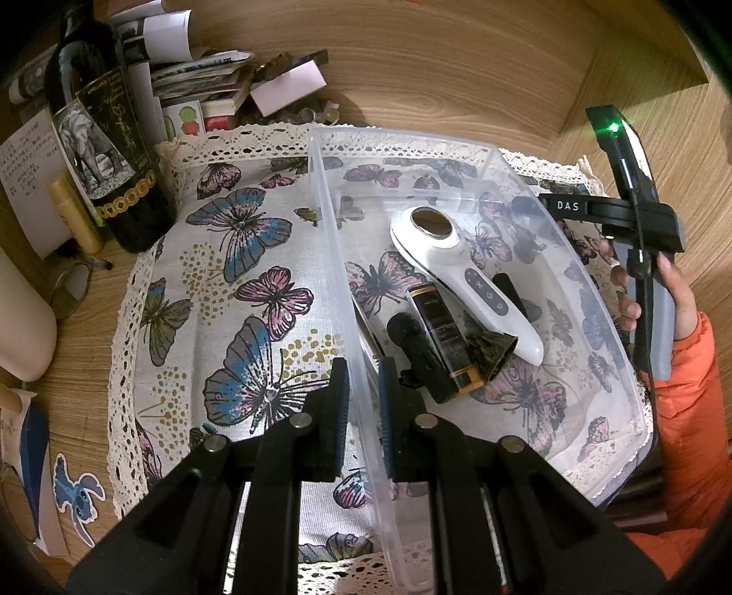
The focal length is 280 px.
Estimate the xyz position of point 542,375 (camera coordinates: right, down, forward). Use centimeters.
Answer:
(13.0, 5.7, 17.2)

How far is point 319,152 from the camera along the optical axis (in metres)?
0.16

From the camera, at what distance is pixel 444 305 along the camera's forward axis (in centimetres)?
17.1

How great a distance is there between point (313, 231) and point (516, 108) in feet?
1.27

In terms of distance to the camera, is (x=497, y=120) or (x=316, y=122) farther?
(x=497, y=120)

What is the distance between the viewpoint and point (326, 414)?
0.272 ft

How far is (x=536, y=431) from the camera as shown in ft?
0.49

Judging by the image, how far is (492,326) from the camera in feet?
0.54

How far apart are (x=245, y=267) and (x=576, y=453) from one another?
28.0 cm

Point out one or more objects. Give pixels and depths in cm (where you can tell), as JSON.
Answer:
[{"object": "clear plastic bin", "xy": [577, 306]}, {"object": "butterfly cloth", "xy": [237, 284], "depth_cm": 17.7}, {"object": "black-and-gold tube", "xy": [446, 334], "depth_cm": 16.1}, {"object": "wine bottle", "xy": [104, 151]}, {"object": "black cylindrical gadget", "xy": [411, 343], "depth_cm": 15.9}]

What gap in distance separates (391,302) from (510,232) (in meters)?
0.14

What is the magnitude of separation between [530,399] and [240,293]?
21.1cm

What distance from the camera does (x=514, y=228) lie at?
8.92 inches

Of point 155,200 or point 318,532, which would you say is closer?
point 318,532

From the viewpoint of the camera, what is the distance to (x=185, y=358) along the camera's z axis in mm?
146

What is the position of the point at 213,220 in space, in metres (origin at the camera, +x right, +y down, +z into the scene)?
(-0.126, -0.064, 0.204)

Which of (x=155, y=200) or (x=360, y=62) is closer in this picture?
(x=155, y=200)

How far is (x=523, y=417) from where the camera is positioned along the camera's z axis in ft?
0.51
